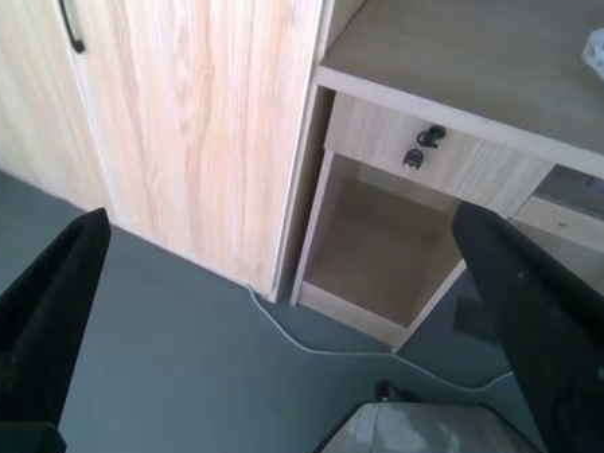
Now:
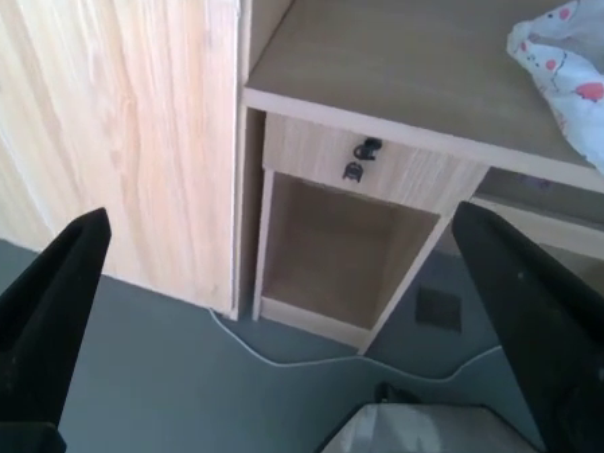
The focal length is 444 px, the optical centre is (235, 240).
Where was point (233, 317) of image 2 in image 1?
[271, 299]
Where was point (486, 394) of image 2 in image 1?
[518, 409]
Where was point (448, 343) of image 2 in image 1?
[484, 354]
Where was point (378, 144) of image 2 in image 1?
[443, 132]
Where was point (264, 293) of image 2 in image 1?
[305, 278]
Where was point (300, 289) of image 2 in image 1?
[341, 279]
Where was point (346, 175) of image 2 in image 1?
[406, 161]
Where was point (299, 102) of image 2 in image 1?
[370, 84]
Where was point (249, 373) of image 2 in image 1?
[280, 353]
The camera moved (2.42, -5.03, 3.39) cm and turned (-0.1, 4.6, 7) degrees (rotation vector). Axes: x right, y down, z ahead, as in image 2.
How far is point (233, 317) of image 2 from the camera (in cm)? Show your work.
Match in image 1: (271, 299)
Lens distortion: small
With the camera's turn undone = (271, 299) rotated by (0.1, -4.6, -7) degrees = (242, 295)
Disparity in y = 295 - 317 = -22 px
Pixels from centre = 295 - 240 = 55 px
Depth = (focal length * move down - pixels from centre * move ahead) / disparity = (444 * (-5.03) - 55 * 3.39) / (-22) = (-2233.32 - 186.45) / (-22) = -2419.77 / (-22) = 110.0 cm
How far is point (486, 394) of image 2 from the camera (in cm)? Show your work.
Match in image 1: (518, 409)
Lens distortion: small
With the camera's turn undone = (518, 409) rotated by (0.1, -4.6, -7) degrees = (487, 368)
Disparity in y = 368 - 394 = -26 px
Pixels from centre = 368 - 240 = 128 px
Depth = (focal length * move down - pixels from centre * move ahead) / disparity = (444 * (-5.03) - 128 * 3.39) / (-26) = (-2233.32 - 433.92) / (-26) = -2667.24 / (-26) = 102.6 cm
